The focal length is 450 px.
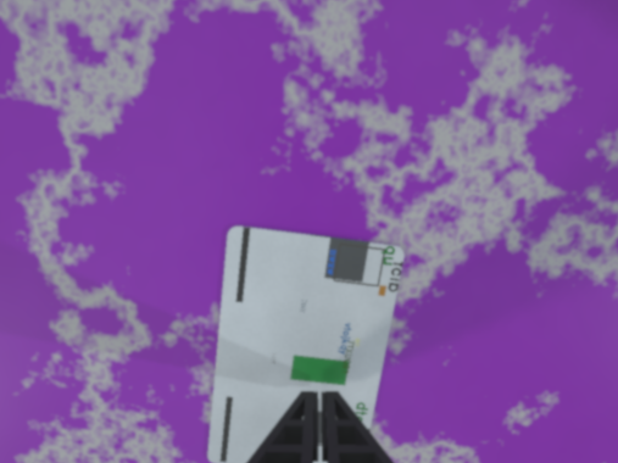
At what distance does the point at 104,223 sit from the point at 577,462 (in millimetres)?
179

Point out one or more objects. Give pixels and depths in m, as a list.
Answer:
- card [298, 330]: 0.144 m

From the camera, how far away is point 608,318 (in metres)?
0.15

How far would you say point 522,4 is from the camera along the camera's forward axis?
0.12 metres

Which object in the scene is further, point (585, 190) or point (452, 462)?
point (452, 462)

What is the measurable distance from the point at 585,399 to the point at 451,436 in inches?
1.84

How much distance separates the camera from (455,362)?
0.15 meters

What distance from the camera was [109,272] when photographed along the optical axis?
5.49 inches

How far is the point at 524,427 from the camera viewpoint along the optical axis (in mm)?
156

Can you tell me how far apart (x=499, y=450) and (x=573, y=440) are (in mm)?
26

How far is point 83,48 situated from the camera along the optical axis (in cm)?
12.3

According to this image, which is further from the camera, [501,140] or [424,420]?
[424,420]

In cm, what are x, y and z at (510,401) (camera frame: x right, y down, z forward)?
(6.8, 5.8, 15.3)

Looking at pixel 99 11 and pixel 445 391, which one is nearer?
pixel 99 11

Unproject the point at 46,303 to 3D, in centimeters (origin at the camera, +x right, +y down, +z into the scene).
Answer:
(-8.2, 2.3, 14.2)

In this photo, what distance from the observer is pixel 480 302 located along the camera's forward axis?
0.14 meters

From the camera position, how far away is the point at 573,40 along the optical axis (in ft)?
0.41

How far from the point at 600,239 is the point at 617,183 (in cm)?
1.7
